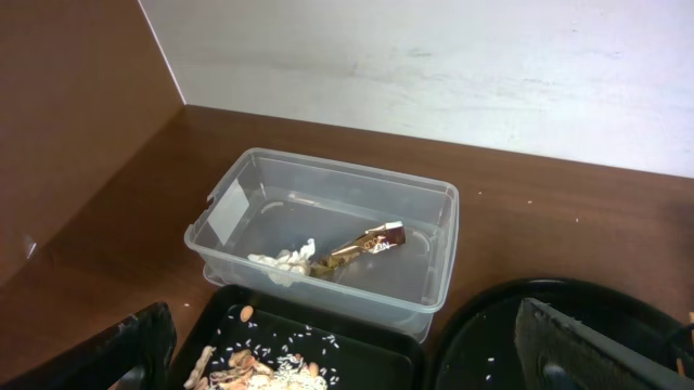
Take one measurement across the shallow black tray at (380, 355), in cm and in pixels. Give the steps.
Physical span ≈ 26.3 cm
Edges: (188, 337), (409, 337)
Span in the image = 409 − 188 = 221 px
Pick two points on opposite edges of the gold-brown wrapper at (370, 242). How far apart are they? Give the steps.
Physical span ≈ 14.1 cm
Edges: (311, 266), (404, 229)
Span in the image = √((404 − 311)² + (266 − 229)²) = 100 px
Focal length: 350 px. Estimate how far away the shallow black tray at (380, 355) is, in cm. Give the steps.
Depth = focal length × physical span ÷ span in the image = 350 × 26.3 ÷ 221 = 41.7 cm
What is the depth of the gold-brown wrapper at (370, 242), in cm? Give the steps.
Depth = focal length × physical span ÷ span in the image = 350 × 14.1 ÷ 100 = 49.4 cm
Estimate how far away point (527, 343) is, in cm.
8.9
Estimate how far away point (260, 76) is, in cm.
69.4
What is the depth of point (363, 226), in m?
0.548
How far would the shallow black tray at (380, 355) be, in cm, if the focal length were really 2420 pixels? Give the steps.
Depth = focal length × physical span ÷ span in the image = 2420 × 26.3 ÷ 221 = 288.0 cm
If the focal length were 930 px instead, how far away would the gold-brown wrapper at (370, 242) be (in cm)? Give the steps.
Depth = focal length × physical span ÷ span in the image = 930 × 14.1 ÷ 100 = 131.1 cm
